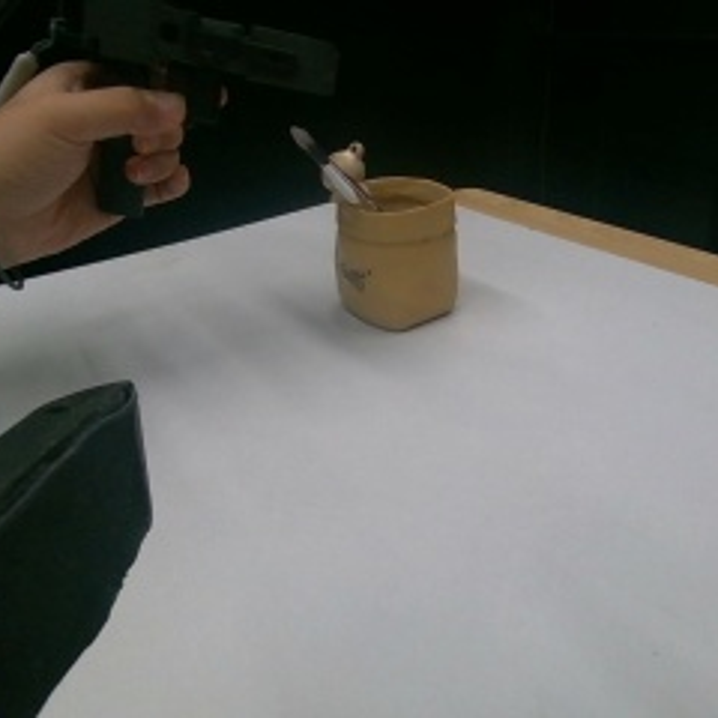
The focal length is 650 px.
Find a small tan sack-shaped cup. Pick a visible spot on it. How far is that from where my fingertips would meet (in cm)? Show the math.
Where the fingertips would meet: at (451, 396), depth ≈ 11.2 cm
Small tan sack-shaped cup: at (399, 240), depth ≈ 38.0 cm
Forward = object depth - fingertip depth = 38.0 - 11.2 = 26.8 cm
Right of the fingertips ≈ -0.9 cm
Down from the fingertips ≈ -7.5 cm
Total distance = sqrt(forward^2 + right^2 + down^2) = sqrt(26.8^2 + (-0.9)^2 + (-7.5)^2) = 27.8 cm
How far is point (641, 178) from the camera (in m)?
1.487
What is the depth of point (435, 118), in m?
1.083
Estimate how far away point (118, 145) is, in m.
0.340
